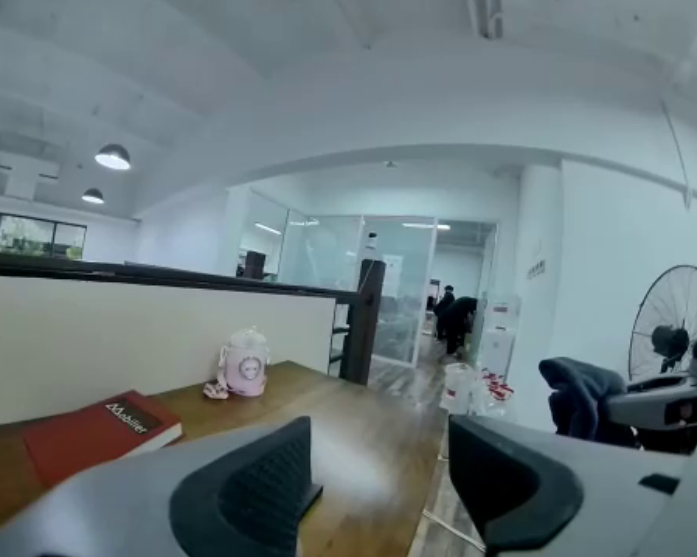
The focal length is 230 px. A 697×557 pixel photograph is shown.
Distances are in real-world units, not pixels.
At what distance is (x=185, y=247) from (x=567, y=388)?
4.459m

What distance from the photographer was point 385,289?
376.7 cm

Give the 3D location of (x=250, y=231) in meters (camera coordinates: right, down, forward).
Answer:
(-1.625, -0.786, 3.808)

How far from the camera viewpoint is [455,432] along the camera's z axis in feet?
0.242

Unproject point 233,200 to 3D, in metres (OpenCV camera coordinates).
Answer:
(-1.668, -1.137, 3.240)

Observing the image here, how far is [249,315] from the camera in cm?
70.4

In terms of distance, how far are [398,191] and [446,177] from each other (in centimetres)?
80.9

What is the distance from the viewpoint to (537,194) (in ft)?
5.865

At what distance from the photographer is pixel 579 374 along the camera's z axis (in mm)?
141

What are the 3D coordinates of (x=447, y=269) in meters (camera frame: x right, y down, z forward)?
(1.780, -0.193, 3.971)

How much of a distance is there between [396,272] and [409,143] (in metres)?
2.332

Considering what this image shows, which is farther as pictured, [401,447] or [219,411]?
[219,411]

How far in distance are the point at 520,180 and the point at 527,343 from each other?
2542mm

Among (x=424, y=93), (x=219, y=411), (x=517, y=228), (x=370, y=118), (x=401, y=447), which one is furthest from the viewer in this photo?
(x=517, y=228)

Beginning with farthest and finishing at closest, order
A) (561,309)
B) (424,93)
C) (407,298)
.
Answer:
(407,298) > (424,93) > (561,309)

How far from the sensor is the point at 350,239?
13.714 feet

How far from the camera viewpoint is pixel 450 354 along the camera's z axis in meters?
3.898

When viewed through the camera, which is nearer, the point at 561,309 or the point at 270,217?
the point at 561,309

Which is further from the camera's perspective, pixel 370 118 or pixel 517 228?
pixel 517 228

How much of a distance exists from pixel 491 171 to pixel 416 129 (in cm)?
218.2

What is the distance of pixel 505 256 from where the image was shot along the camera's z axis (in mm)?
2871

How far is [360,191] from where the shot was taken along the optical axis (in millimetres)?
4077

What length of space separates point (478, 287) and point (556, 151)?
293.8 centimetres
